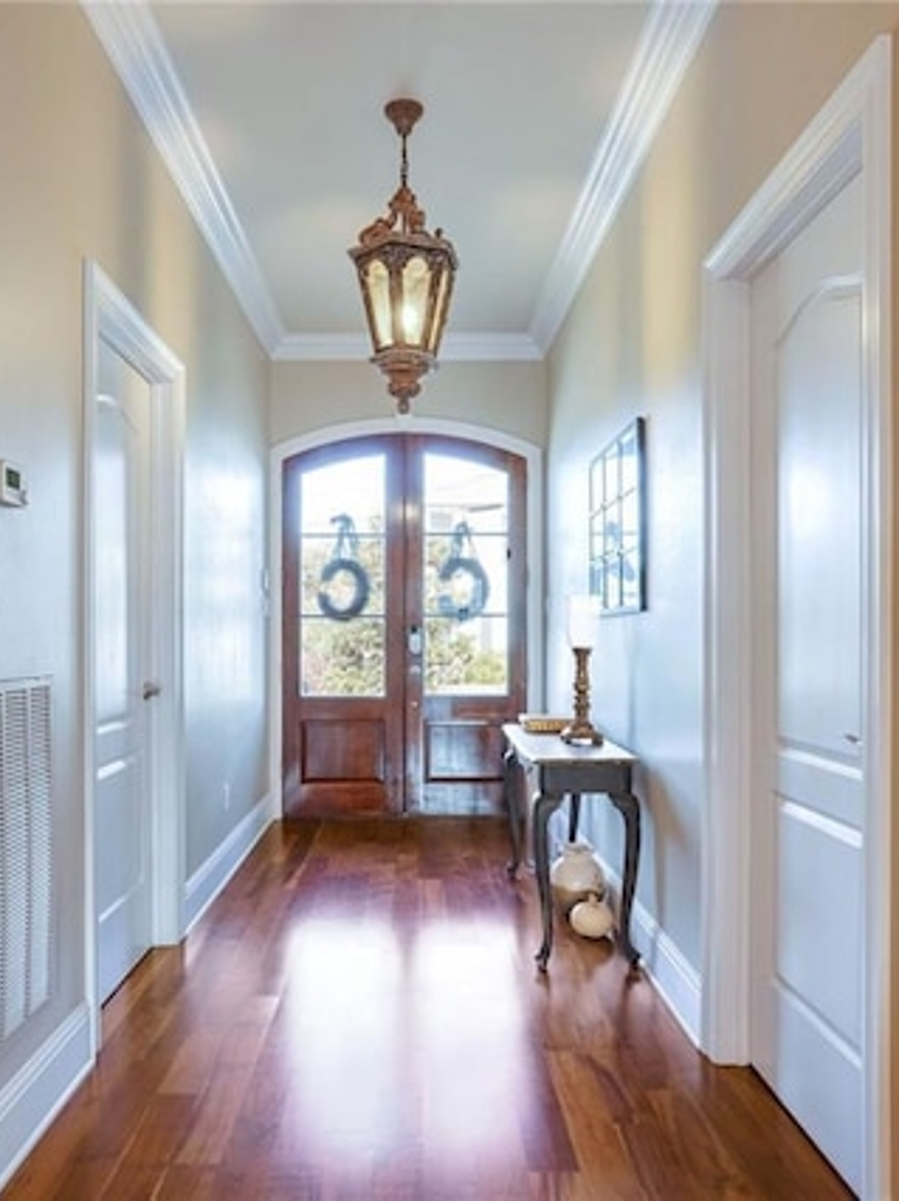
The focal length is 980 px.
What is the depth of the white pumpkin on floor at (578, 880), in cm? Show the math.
Edge pixels: (565, 845), (586, 899)
True size ≈ 21.9 cm
Size in pixels = √((586 − 565)² + (899 − 845)²) = 58 px
Depth = focal length × true size / size in pixels = 980 × 21.9 / 58 = 370.0 cm
